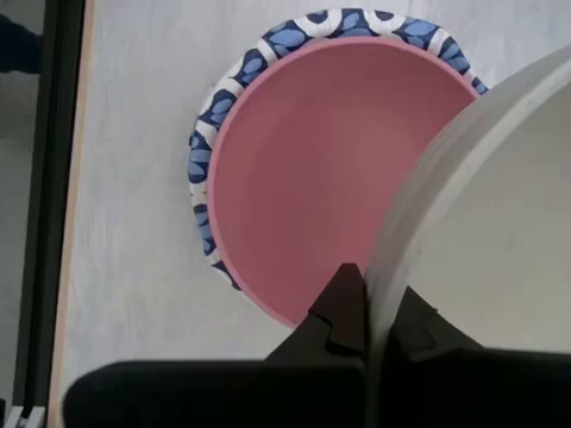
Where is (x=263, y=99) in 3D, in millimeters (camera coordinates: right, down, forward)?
(-10, -57, 194)

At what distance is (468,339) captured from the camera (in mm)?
61

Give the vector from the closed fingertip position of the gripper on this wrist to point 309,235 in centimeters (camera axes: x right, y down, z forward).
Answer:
(-0.4, -0.6, 12.9)

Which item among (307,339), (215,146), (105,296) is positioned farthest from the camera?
(105,296)

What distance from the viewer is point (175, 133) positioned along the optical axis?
0.792 ft

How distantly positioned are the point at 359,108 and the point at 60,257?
0.200 meters

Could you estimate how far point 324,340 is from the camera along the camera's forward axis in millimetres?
63

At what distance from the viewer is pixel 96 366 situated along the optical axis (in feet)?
0.810

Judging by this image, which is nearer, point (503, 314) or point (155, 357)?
point (503, 314)

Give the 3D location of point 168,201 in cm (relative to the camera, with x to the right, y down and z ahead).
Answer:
(-7.2, -0.8, 24.5)

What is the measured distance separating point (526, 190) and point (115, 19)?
237 millimetres

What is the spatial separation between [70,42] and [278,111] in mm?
130

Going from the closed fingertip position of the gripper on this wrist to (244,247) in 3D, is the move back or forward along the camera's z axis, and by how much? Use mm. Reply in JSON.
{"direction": "forward", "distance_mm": 95}

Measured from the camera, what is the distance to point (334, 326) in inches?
2.66

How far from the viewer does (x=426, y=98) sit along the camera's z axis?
0.202 metres

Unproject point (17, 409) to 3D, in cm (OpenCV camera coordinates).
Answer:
(-16.2, 11.9, 24.5)

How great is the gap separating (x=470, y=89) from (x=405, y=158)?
0.063 meters

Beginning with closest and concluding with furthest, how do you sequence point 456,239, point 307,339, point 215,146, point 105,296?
point 307,339
point 456,239
point 215,146
point 105,296

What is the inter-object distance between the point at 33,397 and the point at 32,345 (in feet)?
0.110

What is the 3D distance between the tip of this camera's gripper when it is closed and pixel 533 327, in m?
0.065

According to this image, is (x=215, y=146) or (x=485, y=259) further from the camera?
(x=215, y=146)

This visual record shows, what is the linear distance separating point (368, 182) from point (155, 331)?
0.544 feet

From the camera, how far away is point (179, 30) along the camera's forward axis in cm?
23.6

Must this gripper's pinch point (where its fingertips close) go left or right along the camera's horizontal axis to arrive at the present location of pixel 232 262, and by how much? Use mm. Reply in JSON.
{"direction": "left", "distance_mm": 43}

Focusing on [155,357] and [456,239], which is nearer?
[456,239]

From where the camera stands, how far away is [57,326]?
0.245 meters

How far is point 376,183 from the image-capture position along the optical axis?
0.240 metres
